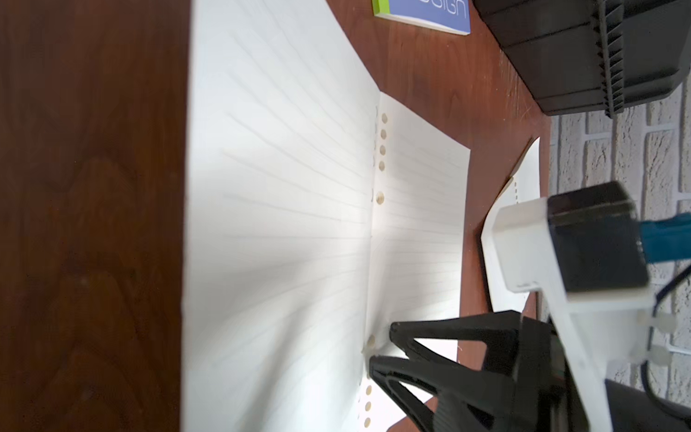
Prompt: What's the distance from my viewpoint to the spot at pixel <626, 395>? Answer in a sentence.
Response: The spot at pixel <626, 395> lies at roughly 14.4 cm from the camera.

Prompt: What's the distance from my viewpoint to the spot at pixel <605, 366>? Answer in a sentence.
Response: The spot at pixel <605, 366> lies at roughly 13.4 cm from the camera.

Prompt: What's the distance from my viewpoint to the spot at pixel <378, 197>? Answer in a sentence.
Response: The spot at pixel <378, 197> lies at roughly 19.4 cm from the camera.

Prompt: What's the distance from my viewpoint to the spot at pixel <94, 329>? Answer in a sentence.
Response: The spot at pixel <94, 329> lies at roughly 9.6 cm from the camera.

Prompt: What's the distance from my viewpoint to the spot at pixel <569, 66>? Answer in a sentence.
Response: The spot at pixel <569, 66> lies at roughly 39.5 cm from the camera.

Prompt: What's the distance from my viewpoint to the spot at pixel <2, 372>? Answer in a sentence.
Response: The spot at pixel <2, 372> lies at roughly 8.2 cm from the camera.

